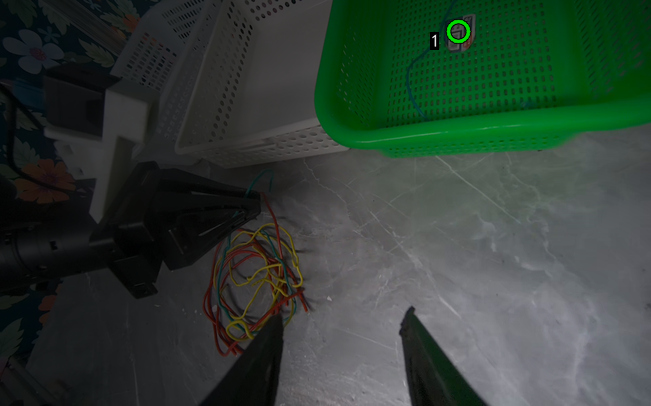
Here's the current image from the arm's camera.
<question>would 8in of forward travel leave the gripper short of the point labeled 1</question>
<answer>Yes.</answer>
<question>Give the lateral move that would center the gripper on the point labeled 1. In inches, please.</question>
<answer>right: 6.1</answer>
